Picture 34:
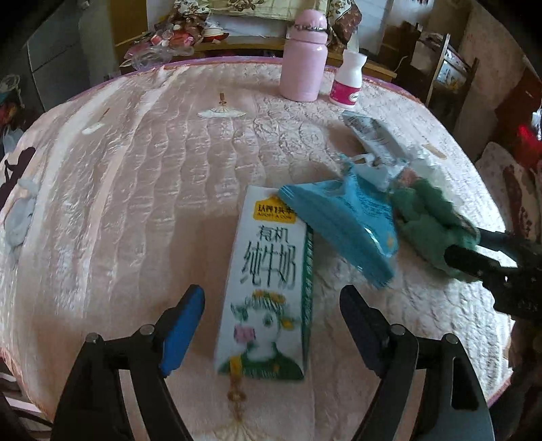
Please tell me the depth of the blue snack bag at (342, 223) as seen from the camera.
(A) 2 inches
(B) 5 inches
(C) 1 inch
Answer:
B
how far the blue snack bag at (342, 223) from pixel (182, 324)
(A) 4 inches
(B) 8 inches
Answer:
A
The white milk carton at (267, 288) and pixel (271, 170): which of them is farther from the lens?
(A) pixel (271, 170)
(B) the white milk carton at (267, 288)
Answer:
A
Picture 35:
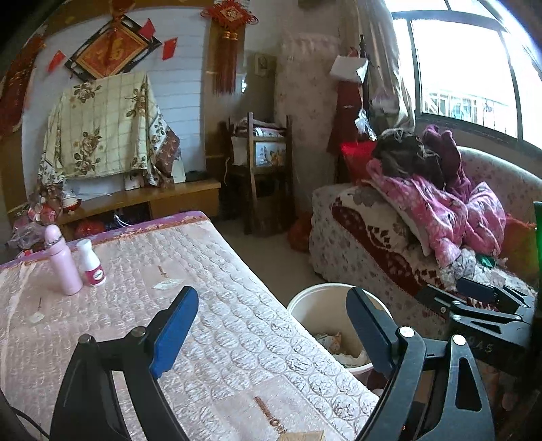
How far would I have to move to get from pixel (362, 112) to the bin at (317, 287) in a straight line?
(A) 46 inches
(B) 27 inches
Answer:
A
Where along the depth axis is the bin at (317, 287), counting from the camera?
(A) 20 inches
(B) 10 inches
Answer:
A
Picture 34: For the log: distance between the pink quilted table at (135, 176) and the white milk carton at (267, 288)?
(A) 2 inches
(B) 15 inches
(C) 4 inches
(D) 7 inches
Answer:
D
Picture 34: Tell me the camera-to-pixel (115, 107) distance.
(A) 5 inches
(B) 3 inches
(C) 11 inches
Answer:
C
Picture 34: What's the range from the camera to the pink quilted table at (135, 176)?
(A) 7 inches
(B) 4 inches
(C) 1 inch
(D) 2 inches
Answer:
A
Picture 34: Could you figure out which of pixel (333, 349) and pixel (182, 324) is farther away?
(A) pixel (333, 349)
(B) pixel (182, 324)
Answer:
A
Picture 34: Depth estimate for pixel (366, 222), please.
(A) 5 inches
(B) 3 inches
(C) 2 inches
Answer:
A
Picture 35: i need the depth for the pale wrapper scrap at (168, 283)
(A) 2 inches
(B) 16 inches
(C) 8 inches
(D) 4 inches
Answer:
B
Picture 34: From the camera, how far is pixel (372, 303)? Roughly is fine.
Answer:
6 inches
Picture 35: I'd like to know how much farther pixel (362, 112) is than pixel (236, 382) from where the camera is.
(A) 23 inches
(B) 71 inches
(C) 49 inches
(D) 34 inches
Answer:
D
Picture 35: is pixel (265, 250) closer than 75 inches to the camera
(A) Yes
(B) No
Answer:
A
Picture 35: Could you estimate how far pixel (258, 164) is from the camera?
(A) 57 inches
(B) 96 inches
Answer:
A
